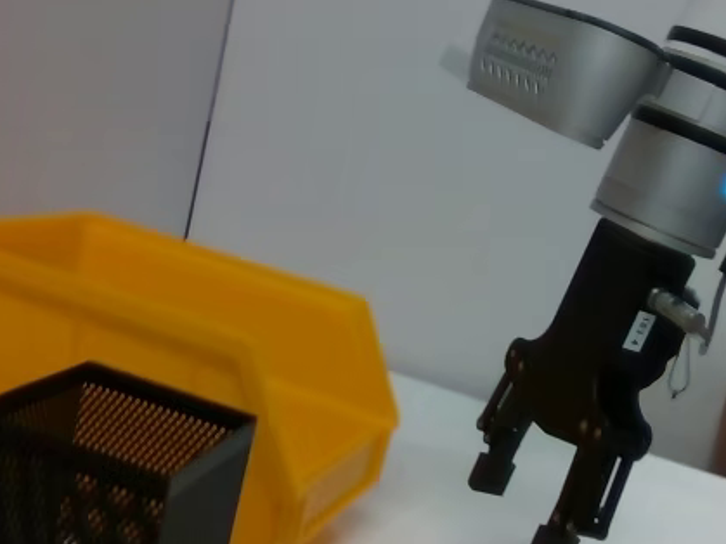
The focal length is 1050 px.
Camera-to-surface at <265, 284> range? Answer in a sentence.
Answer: The surface at <265, 284> appears at a camera distance of 57.7 cm.
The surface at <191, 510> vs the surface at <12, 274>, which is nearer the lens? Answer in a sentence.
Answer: The nearer to the camera, of the surface at <191, 510> and the surface at <12, 274>, is the surface at <191, 510>.
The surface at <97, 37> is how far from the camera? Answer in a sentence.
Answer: The surface at <97, 37> lies at roughly 73.4 cm from the camera.
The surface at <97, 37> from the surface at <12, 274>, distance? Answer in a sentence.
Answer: distance from the surface at <97, 37> to the surface at <12, 274> is roughly 30.6 cm
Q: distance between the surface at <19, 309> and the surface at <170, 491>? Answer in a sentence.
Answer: The surface at <19, 309> and the surface at <170, 491> sit about 19.7 cm from each other.
